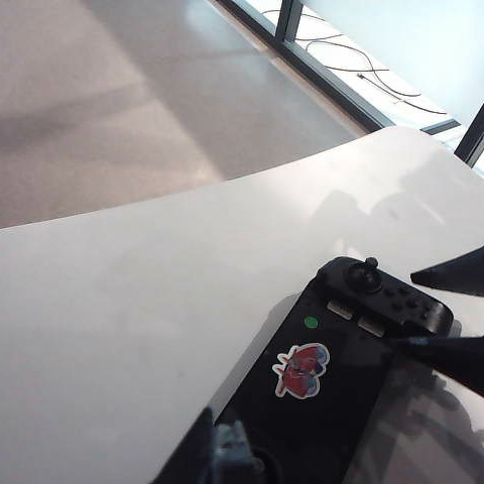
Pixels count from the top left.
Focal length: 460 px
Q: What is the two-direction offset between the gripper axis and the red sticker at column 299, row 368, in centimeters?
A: right 3.4 cm, then down 14.2 cm
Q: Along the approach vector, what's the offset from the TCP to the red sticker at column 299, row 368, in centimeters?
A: around 16.2 cm
